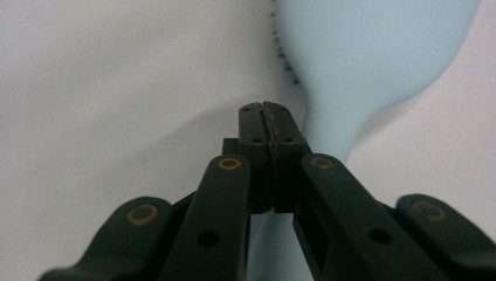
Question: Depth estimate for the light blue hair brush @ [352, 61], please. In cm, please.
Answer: I'd say 10.5 cm.

